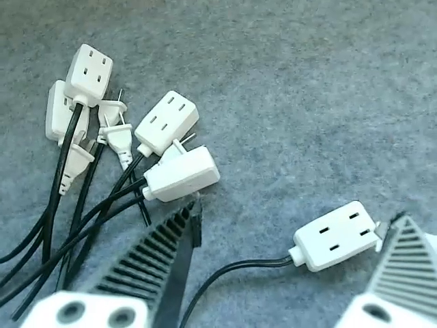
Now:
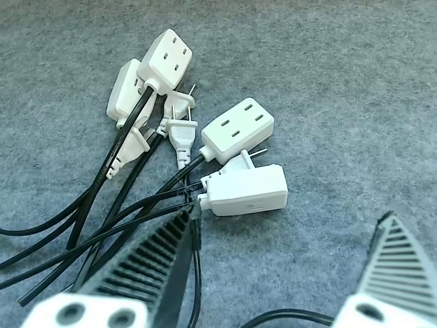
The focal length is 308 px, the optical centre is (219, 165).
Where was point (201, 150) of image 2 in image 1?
[138, 149]
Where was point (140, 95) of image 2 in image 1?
[72, 112]
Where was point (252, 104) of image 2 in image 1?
[173, 97]
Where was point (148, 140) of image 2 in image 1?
[91, 151]
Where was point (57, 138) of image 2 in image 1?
[9, 169]
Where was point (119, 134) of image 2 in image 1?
[61, 153]
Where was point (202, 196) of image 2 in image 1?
[146, 189]
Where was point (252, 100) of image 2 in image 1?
[174, 93]
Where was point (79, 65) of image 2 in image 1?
[12, 95]
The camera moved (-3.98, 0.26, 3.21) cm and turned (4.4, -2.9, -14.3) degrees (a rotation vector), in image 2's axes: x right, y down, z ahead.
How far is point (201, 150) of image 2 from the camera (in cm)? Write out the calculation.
In image 1: (138, 149)
Lens distortion: small
With the camera's turn undone = (138, 149) rotated by (-4.4, 2.9, 14.3) degrees = (158, 155)
Shift in x = 158 - 201 = -43 px
Pixels from centre = 158 - 219 = -61 px
Depth = (focal length × move right - pixels from centre × move ahead) / shift = (308 × (-3.98) - (-61) × 3.21) / (-43) = (-1225.84 - (-195.81)) / (-43) = -1030.03 / (-43) = 24.0 cm
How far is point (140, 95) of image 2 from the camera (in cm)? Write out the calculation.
In image 1: (72, 112)
Lens distortion: small
With the camera's turn undone = (72, 112) rotated by (-4.4, 2.9, 14.3) degrees = (106, 105)
Shift in x = 106 - 140 = -34 px
Pixels from centre = 106 - 219 = -113 px
Depth = (focal length × move right - pixels from centre × move ahead) / shift = (308 × (-3.98) - (-113) × 3.21) / (-34) = (-1225.84 - (-362.73)) / (-34) = -863.11 / (-34) = 25.4 cm
